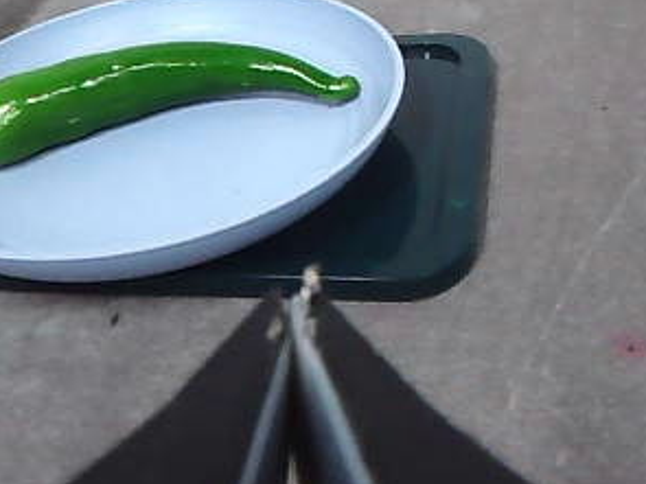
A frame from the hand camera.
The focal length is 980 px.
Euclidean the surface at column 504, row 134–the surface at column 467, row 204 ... 51 mm
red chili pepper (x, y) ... No red chili pepper in view
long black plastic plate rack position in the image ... Not in view
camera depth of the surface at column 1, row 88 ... 378 mm
